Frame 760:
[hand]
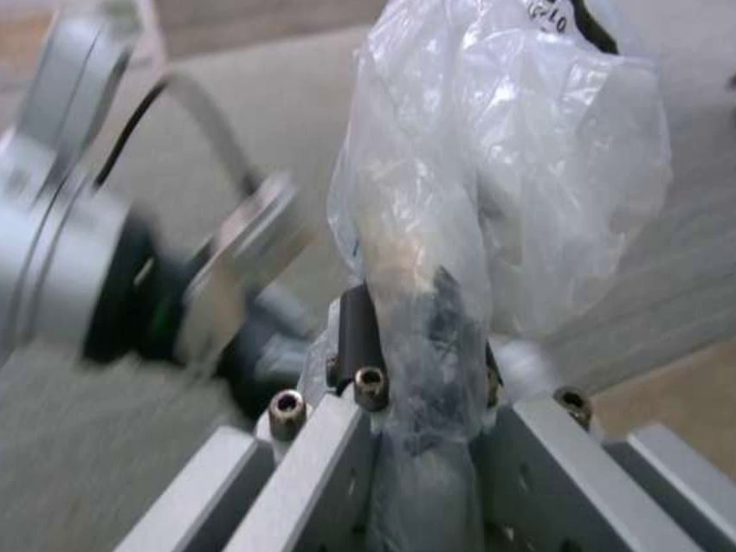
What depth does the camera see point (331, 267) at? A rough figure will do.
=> 93 cm
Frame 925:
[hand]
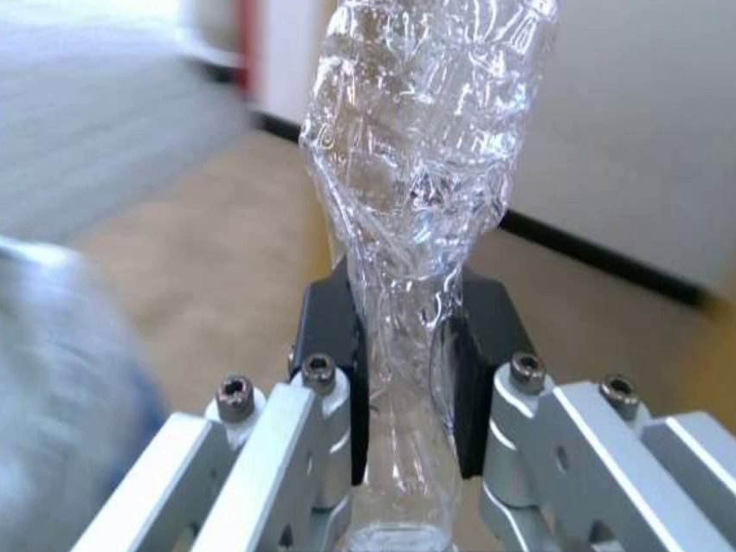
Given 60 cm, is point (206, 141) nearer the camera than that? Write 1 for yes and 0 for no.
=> 0
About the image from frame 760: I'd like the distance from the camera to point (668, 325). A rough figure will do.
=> 75 cm
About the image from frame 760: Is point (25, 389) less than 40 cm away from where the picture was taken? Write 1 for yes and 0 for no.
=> 0
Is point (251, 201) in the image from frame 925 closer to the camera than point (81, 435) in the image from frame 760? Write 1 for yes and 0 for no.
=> 0
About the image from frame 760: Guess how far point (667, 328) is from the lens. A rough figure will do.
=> 75 cm
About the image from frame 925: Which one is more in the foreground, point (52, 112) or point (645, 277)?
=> Point (645, 277)
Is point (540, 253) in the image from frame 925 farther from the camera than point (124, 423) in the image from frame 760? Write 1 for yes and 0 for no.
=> 1
